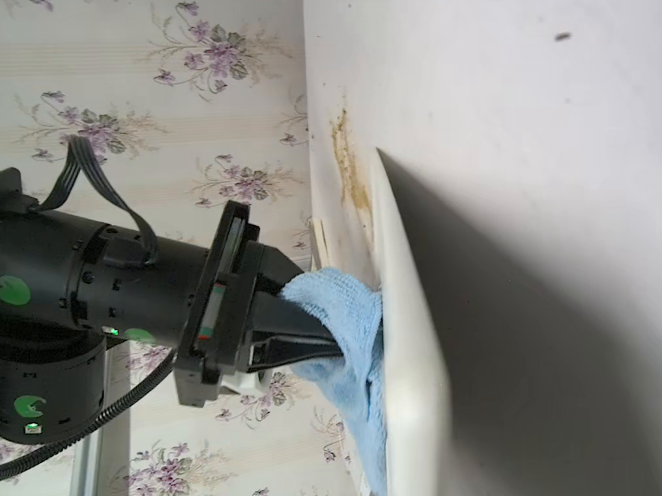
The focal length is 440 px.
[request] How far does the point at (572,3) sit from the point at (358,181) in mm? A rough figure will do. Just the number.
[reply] 258
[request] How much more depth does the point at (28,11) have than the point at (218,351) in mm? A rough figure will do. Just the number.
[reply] 367
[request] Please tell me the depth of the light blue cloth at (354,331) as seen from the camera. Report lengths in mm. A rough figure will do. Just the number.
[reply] 218
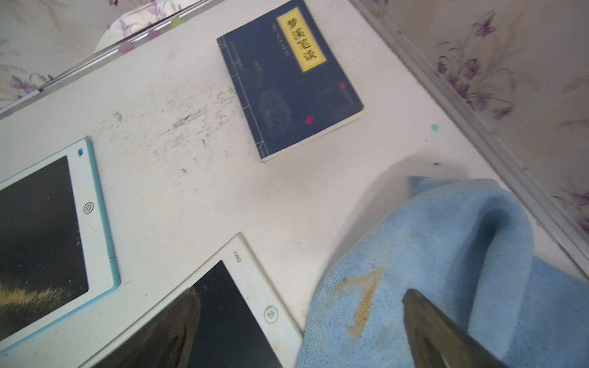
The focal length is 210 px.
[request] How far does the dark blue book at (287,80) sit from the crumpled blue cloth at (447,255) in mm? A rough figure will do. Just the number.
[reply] 248
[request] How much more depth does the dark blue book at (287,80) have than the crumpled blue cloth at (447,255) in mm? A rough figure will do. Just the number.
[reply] 57
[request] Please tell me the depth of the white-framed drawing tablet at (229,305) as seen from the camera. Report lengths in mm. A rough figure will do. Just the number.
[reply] 206
